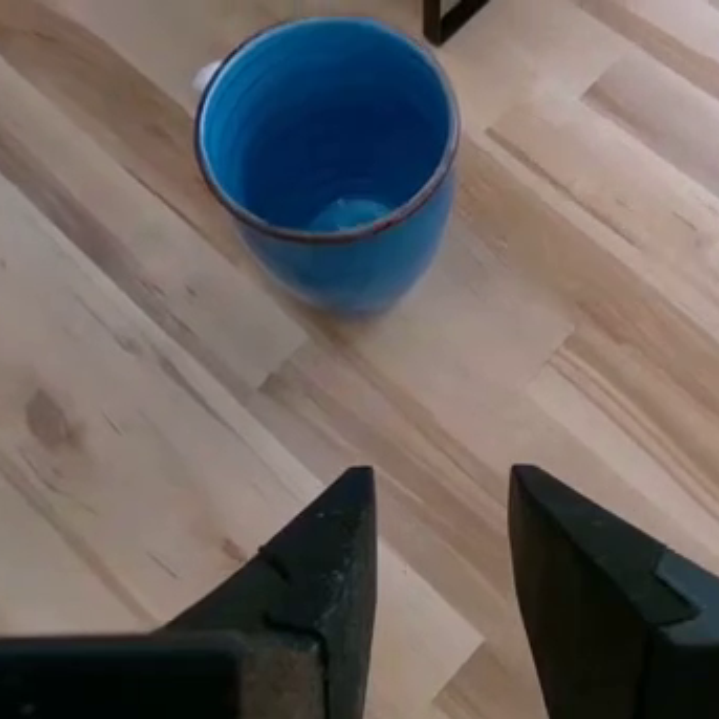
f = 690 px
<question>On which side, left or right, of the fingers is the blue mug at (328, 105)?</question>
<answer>left</answer>
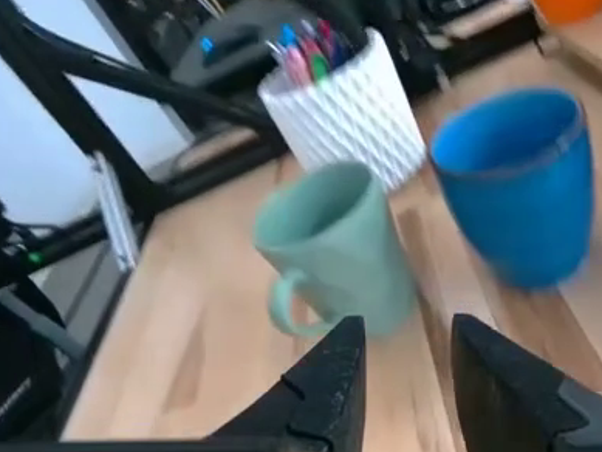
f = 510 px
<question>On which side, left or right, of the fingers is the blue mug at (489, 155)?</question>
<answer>right</answer>
